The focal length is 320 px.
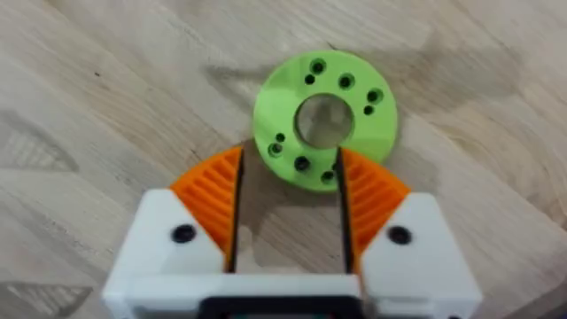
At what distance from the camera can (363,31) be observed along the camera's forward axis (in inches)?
8.36

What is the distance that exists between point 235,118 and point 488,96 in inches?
6.69

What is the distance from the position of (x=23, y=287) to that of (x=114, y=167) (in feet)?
0.429

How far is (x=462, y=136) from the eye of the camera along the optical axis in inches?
8.58

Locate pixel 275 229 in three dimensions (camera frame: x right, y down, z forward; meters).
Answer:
(-0.009, 0.055, 0.237)

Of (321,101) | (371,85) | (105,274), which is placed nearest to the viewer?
(371,85)

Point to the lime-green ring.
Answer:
[325,120]

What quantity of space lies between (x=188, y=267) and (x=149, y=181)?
12.6cm

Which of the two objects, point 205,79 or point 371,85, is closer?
point 371,85

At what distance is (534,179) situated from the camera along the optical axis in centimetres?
21.9

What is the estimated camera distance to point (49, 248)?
0.829 ft

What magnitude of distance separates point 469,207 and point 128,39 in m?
0.264

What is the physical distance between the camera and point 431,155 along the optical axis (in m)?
0.221

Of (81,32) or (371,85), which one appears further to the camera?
(81,32)

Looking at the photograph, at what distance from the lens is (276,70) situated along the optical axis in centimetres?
20.1

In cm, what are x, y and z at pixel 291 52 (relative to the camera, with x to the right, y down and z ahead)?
(0.3, -6.9, 21.7)

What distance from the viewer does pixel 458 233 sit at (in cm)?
22.8

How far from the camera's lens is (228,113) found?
22.6cm
